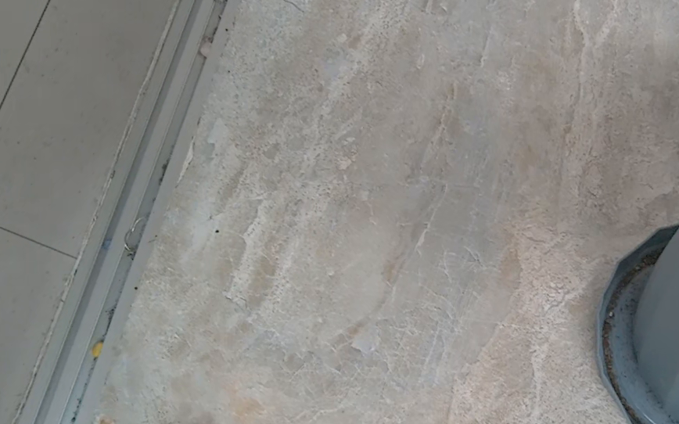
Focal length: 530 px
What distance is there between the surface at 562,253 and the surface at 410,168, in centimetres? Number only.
11
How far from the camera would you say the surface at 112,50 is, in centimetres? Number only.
43
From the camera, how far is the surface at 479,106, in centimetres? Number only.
35
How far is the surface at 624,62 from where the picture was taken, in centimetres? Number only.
34
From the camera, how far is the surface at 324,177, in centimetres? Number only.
36
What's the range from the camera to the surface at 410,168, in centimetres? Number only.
35
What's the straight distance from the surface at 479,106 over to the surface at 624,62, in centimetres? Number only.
11
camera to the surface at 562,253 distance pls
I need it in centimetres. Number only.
30
